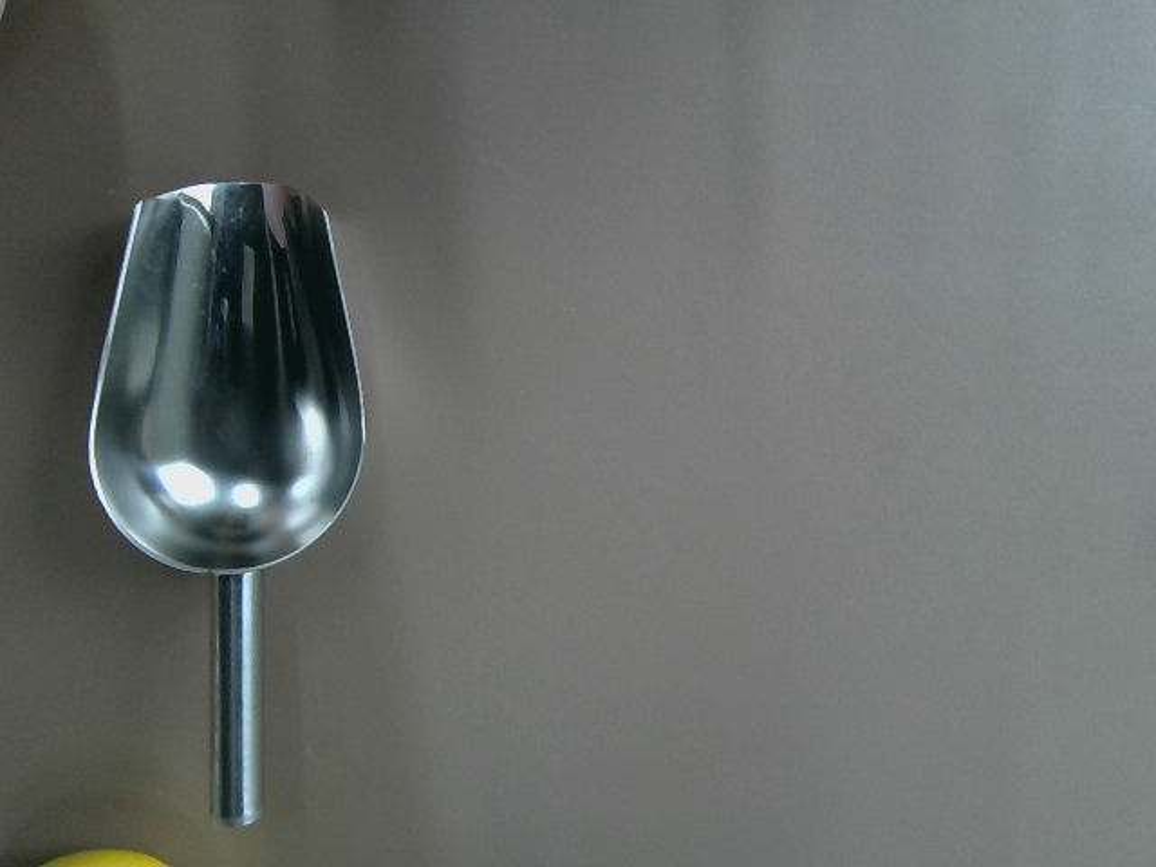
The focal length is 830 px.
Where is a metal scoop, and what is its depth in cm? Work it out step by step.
Pixel: (224, 414)
Edge pixels: (93, 479), (337, 519)
Size in the image = √((337 - 93)² + (519 - 479)²) = 247 px
Actual size ≈ 8.7 cm
Distance from the camera = focal length · actual size / size in the image = 830 · 8.7 / 247 = 29.2 cm
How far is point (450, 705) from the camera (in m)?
0.37
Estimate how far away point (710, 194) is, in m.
0.35
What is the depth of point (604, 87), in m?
0.34
